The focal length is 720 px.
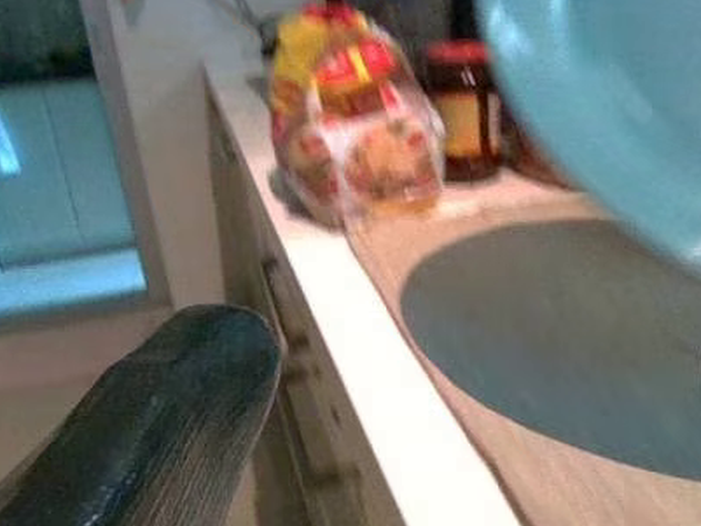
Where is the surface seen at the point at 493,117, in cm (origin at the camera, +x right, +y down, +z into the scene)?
(11.2, -11.2, 54.8)

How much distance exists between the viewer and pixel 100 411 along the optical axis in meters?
0.07

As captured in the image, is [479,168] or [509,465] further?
[479,168]

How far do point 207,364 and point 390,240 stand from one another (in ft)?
1.21

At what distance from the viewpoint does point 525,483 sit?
222mm

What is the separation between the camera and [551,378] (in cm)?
27.5

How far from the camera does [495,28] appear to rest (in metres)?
0.22

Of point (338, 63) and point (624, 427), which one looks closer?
point (624, 427)

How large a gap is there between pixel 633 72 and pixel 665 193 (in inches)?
1.87

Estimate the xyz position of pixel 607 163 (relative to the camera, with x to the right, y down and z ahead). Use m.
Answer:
(0.076, -0.030, 0.205)

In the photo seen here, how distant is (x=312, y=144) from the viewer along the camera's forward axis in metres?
0.47

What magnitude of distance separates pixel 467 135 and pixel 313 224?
14.1 cm

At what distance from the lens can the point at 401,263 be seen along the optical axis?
0.41 m

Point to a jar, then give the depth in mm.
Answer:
[467,112], 540 mm

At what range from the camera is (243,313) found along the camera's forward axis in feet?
0.32

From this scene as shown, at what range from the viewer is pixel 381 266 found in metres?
0.41

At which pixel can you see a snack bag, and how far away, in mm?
[350, 119], 472 mm

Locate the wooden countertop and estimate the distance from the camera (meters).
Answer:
[567, 366], 0.281 meters

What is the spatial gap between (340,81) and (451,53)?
0.12m

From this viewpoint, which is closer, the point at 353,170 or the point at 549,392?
the point at 549,392
